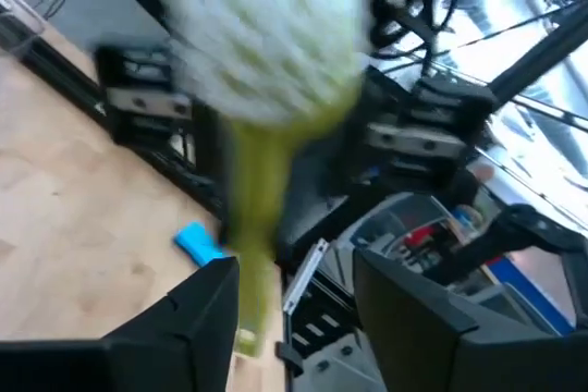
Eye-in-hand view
Question: Does the blue sponge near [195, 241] fall inside the right half of the frame?
Answer: no

Question: Which image half, left or right, should the arm drop a lid in so it shares a side with the blue sponge?
Answer: left

